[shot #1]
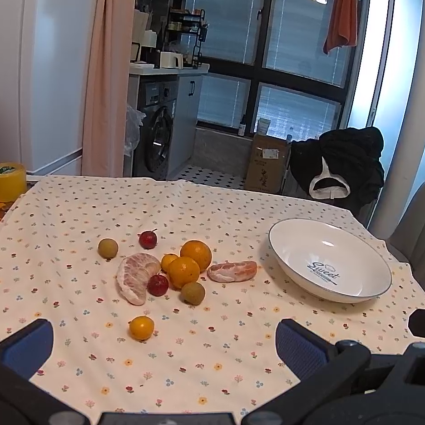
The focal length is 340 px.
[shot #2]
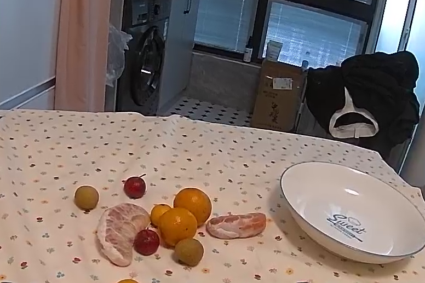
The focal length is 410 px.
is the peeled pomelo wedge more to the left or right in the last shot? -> left
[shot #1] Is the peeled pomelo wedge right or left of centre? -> left
